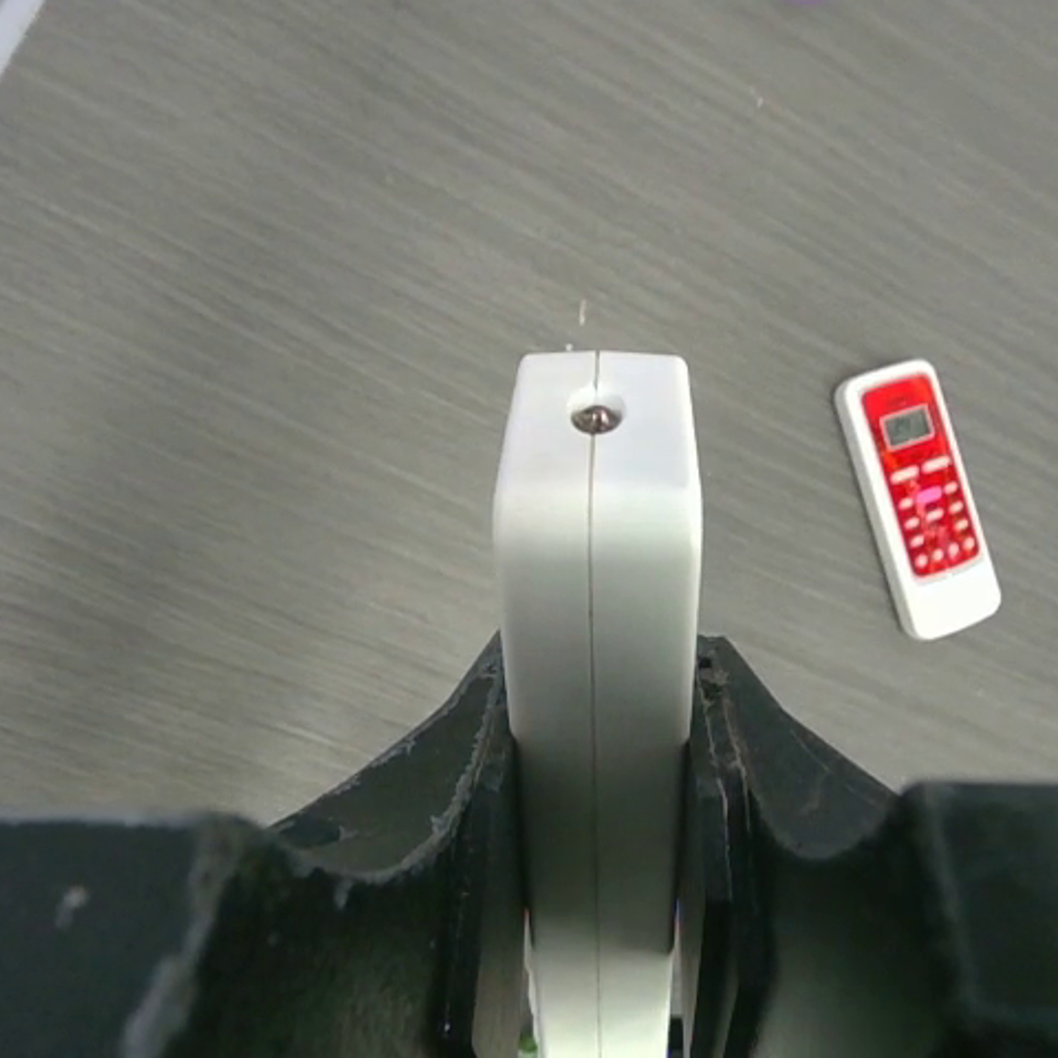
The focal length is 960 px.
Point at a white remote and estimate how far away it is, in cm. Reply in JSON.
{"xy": [900, 435], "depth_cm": 46.2}
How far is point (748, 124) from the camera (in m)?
0.465
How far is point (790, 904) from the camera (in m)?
0.061
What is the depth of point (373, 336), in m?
0.403
